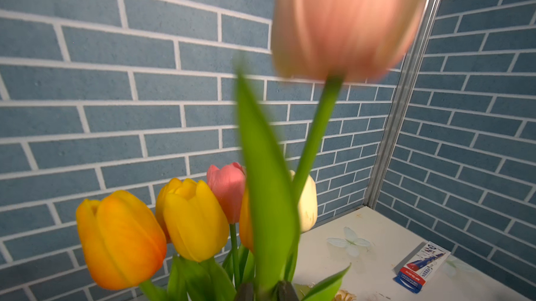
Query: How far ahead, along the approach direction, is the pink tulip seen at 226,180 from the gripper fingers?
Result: Approximately 58 mm.
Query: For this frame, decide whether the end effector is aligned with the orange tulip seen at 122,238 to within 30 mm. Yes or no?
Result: no
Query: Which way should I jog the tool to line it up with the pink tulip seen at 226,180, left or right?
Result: Looks like left.
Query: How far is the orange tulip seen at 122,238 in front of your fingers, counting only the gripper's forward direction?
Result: About 7 mm.
